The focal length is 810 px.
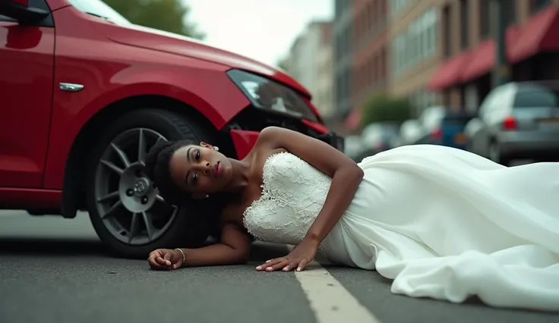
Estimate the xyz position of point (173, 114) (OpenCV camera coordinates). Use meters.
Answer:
(-0.71, -0.31, 5.44)

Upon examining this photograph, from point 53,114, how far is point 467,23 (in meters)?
28.2

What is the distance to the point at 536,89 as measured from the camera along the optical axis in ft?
49.3

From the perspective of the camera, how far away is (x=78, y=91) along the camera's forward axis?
5430 mm

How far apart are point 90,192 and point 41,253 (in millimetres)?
751

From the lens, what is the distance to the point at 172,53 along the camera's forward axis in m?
5.49

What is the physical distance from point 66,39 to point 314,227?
221 centimetres

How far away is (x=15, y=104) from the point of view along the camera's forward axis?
17.8 ft

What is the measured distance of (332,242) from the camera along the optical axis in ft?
16.0

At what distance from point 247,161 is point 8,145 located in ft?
5.59

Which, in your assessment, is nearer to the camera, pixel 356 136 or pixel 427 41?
pixel 427 41

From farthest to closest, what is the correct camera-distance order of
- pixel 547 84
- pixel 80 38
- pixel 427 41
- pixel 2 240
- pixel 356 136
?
pixel 356 136, pixel 427 41, pixel 547 84, pixel 2 240, pixel 80 38

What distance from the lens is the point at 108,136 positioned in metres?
5.50

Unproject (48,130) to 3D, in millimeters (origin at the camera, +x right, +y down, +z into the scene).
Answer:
(-1551, -212, 5449)

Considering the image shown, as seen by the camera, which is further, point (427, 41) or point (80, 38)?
point (427, 41)

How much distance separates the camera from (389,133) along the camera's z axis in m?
30.4

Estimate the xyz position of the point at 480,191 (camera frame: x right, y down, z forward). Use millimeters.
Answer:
(1116, 167, 4500)

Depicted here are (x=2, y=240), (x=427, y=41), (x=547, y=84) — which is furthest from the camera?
(x=427, y=41)

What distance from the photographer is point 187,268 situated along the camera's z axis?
476cm

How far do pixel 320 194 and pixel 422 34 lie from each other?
35537 millimetres

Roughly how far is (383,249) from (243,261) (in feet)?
3.04

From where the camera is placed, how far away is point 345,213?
486 cm
